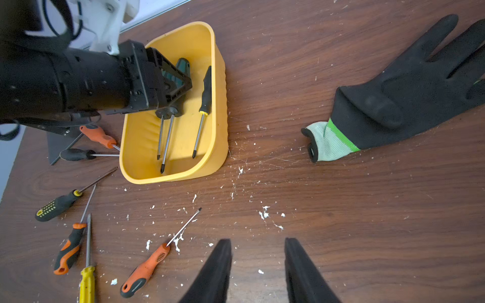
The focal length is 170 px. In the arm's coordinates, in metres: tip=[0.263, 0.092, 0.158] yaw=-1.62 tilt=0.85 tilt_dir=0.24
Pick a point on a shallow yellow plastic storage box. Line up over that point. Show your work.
Shallow yellow plastic storage box: at (220, 125)
Spot straight below the gripper: (290, 232)
Offset right in the image ≈ -0.083 m
Offset up in the image ≈ 0.133 m
Image right, in the arm's axes = (cos(yaw), sin(yaw)) = (cos(-1.62), sin(-1.62)) = (-0.049, -0.999)
Image up, in the arm's axes = (-sin(yaw), cos(yaw)) = (0.999, -0.049)
Move = offset right · image right + offset up · image up = -0.083 · (-0.049, -0.999) + 0.133 · (0.999, -0.049) = (0.137, 0.076) m
New position = tip + move = (0.263, 0.092) + (0.137, 0.076) = (0.400, 0.168) m
Length of the move = √(0.137² + 0.076²) = 0.157 m
Lined up before the move (within 0.02 m)? 0.157 ≥ 0.02, so no
